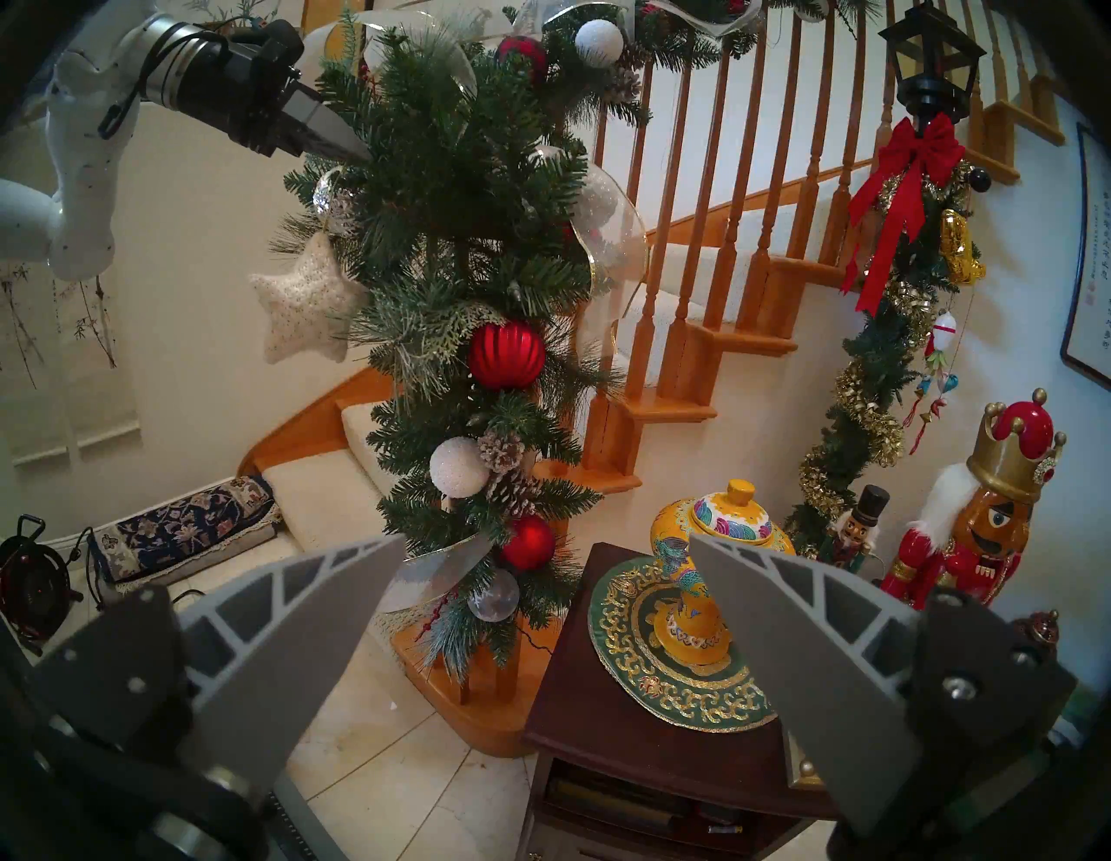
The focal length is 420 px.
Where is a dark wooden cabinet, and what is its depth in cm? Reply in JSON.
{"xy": [601, 714], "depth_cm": 38.9}
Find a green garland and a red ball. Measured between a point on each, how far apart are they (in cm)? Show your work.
Green garland: pixel (470, 251), depth ≈ 41.6 cm
Red ball: pixel (507, 356), depth ≈ 39.5 cm
Gap across the image ≈ 11.7 cm
Depth gap = 41.6 − 39.5 = 2.1 cm
Straight-line distance = √(gap across the image² + depth gap²) = √(11.7² + 2.1²) = 11.9 cm
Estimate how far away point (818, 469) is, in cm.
97.6
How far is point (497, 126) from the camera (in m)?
0.332
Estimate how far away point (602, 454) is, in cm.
112.0
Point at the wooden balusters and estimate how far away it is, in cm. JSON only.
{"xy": [700, 174], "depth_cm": 89.4}
